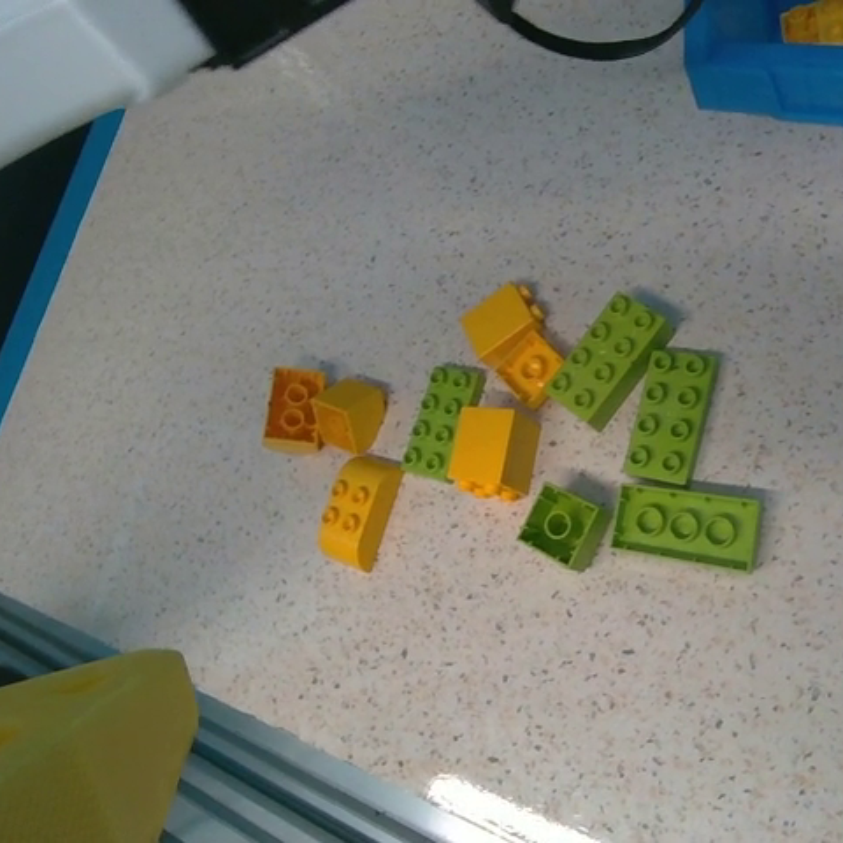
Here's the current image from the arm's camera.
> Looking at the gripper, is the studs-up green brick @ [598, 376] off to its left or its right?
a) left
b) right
b
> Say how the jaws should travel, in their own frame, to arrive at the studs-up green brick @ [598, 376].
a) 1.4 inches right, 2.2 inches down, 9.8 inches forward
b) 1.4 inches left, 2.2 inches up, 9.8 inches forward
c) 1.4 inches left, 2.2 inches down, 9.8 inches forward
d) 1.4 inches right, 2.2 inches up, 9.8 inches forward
a
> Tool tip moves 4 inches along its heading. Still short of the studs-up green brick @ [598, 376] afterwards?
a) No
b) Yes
b
